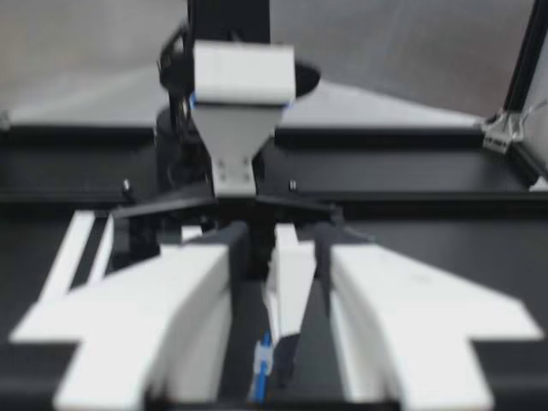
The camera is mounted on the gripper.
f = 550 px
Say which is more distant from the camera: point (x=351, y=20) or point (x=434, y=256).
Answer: point (x=351, y=20)
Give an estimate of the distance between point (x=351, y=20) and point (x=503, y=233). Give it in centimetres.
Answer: 43.2
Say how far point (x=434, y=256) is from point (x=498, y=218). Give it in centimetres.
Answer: 12.2
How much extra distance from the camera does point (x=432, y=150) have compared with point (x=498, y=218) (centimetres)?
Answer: 13.4
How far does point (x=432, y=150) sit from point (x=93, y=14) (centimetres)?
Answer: 53.6
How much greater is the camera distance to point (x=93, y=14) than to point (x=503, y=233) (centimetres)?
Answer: 17.9
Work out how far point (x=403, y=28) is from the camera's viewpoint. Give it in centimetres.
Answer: 85.8
